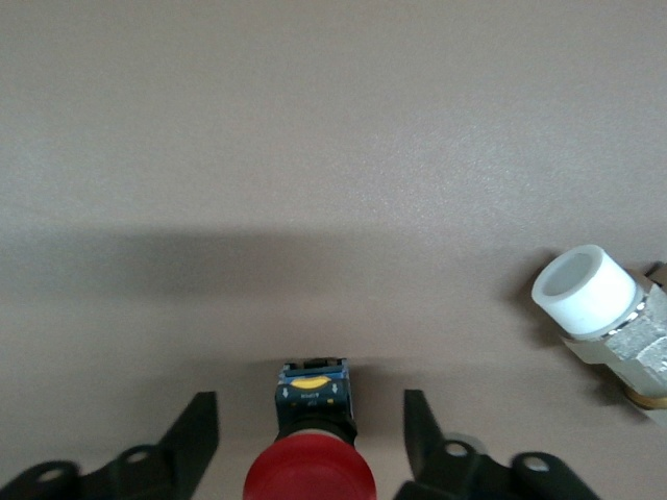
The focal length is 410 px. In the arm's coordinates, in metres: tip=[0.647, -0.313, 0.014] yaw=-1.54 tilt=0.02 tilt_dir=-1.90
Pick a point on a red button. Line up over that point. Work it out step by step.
Red button: at (310, 471)
Going straight down, the gripper lands at: (311, 407)
Gap right in the image ≈ 0.002 m
Gap up in the image ≈ 0.008 m, ignoring height (the point only appears below the landing spot because of the viewpoint)
Image right, in the arm's axes = (cos(yaw), sin(yaw)) = (cos(-1.54), sin(-1.54)) = (0.031, -1.000)
Image up, in the arm's axes = (-sin(yaw), cos(yaw)) = (1.000, 0.031)
Move = gap right × image right + gap up × image up = 0.002 × (0.031, -1.000) + 0.008 × (1.000, 0.031) = (0.008, -0.002) m
Target = tip + move = (0.647, -0.313) + (0.008, -0.002) = (0.655, -0.315) m
Length of the move = √(0.008² + (-0.002)²) = 0.008 m
Lined up before the move (within 0.02 m)? 0.008 < 0.02, so yes
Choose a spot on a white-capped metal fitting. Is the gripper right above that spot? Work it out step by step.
White-capped metal fitting: at (594, 297)
Going straight down, the gripper lands at: (311, 407)
Gap right in the image ≈ 0.107 m
Gap up in the image ≈ 0.045 m
Image right, in the arm's axes = (cos(yaw), sin(yaw)) = (cos(-1.54), sin(-1.54)) = (0.031, -1.000)
Image up, in the arm's axes = (-sin(yaw), cos(yaw)) = (1.000, 0.031)
Move = gap right × image right + gap up × image up = 0.107 × (0.031, -1.000) + 0.045 × (1.000, 0.031) = (0.048, -0.106) m
Target = tip + move = (0.647, -0.313) + (0.048, -0.106) = (0.695, -0.419) m
Length of the move = √(0.048² + (-0.106)²) = 0.116 m
Lined up (within 0.02 m)? 0.116 ≥ 0.02, so no
